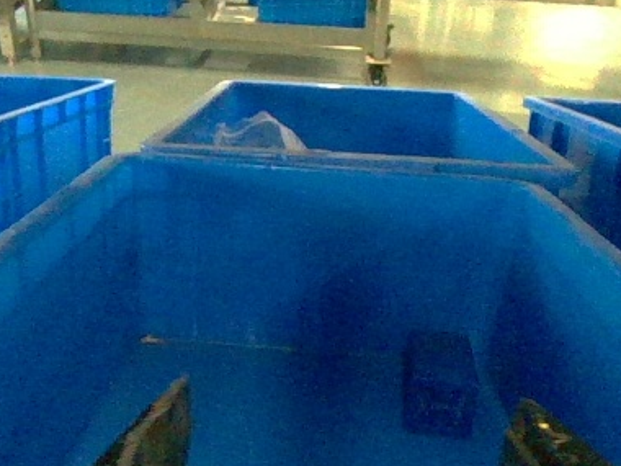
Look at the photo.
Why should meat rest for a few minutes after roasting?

Resting helps the meat keep its juices when you cut it.

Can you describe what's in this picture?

A view down into a nearly empty blue plastic bin holding one dark block, with more blue bins and a metal rack on wheels behind it.

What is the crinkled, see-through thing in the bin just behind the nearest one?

It looks like clear plastic wrapping.

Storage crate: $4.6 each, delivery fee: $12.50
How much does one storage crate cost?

$4.6

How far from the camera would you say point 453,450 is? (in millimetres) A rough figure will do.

420 millimetres.

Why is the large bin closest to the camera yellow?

It isn't yellow, it's blue.

